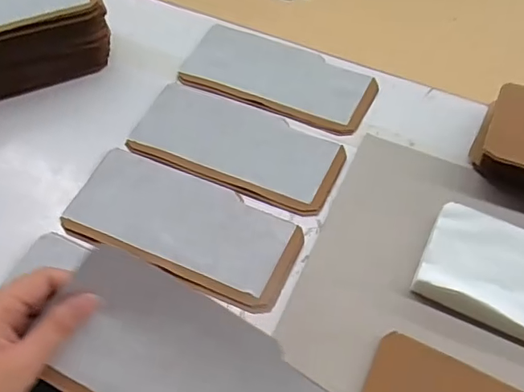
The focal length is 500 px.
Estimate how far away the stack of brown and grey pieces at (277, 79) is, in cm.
58.3
